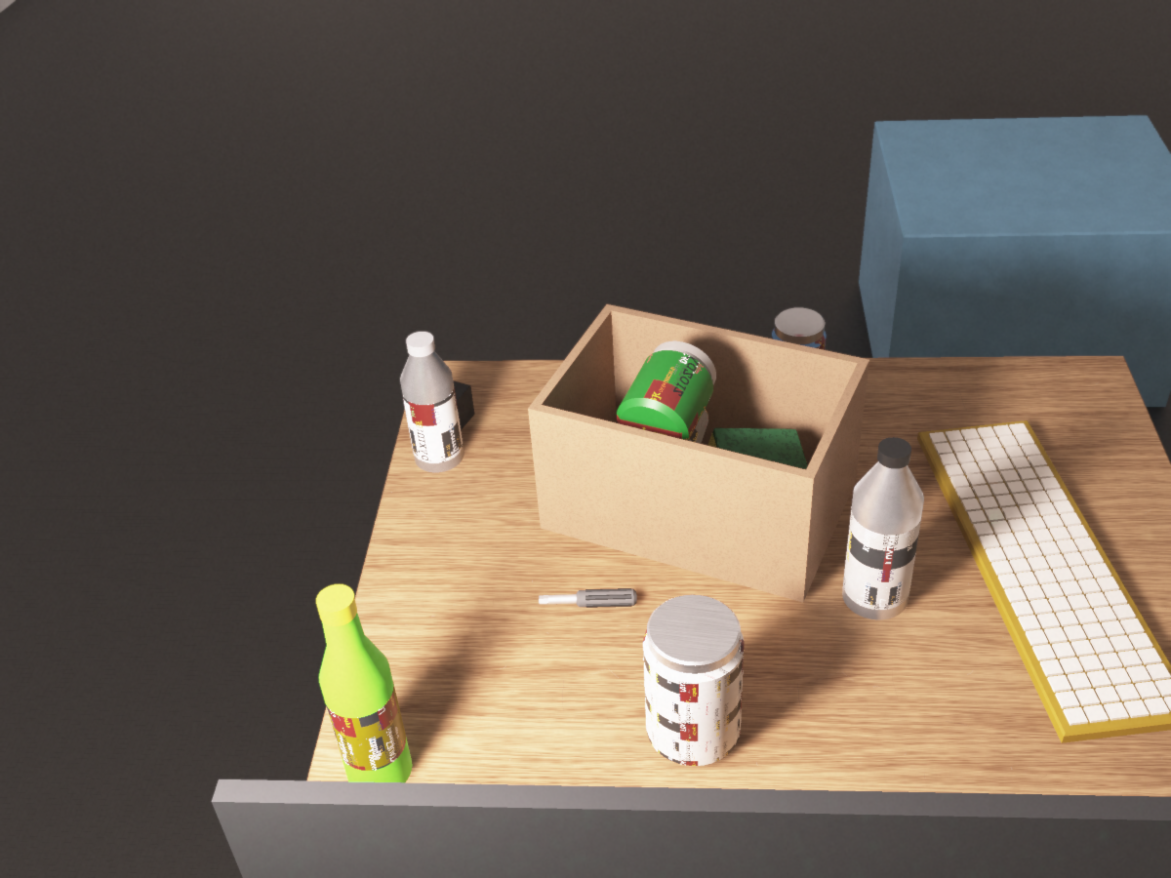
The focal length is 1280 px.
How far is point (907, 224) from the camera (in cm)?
244.5
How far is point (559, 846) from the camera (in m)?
0.983
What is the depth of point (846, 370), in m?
1.350
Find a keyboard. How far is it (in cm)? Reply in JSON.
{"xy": [1052, 583], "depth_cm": 129.3}
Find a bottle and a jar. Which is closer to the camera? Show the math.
Bottle: at (430, 407), depth: about 143.7 cm
Jar: at (693, 679), depth: about 108.7 cm
Comparison: 108.7 < 143.7
Answer: jar
